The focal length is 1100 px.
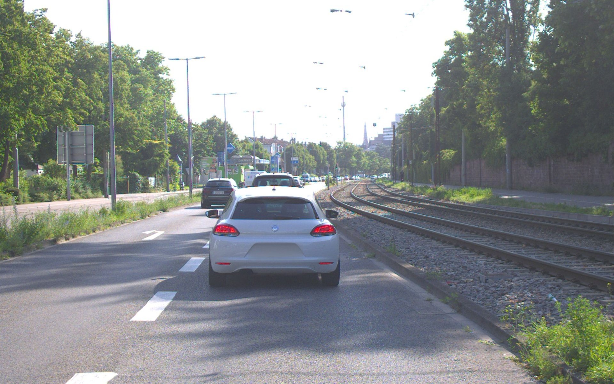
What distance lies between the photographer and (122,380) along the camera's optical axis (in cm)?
824

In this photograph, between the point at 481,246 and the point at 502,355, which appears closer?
the point at 502,355

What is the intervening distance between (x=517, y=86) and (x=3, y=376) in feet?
204

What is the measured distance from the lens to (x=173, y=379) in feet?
27.6

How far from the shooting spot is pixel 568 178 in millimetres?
57913

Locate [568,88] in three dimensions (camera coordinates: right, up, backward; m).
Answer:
(12.89, 4.83, -53.70)

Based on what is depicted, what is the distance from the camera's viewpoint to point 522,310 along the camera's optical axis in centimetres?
1188

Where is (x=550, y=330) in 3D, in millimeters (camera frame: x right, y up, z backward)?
(2258, -1303, -10093)

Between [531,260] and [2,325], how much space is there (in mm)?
9778

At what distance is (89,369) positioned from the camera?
872 centimetres

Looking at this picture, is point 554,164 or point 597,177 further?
point 554,164

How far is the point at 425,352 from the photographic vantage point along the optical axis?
9468 millimetres

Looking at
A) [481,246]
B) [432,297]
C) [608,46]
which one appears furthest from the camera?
[608,46]

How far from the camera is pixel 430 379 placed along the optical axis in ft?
26.9

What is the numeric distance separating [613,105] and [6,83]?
3617 centimetres

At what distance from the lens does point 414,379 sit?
824cm

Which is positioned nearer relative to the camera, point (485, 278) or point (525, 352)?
point (525, 352)

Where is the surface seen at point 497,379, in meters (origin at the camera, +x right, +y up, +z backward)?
(1.45, -1.43, -8.26)

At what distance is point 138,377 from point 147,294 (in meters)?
5.92

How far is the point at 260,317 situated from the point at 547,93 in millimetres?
52554

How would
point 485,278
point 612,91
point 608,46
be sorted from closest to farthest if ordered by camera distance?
point 485,278, point 608,46, point 612,91

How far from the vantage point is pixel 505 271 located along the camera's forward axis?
15990 mm

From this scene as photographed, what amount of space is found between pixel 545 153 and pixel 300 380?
5420 cm
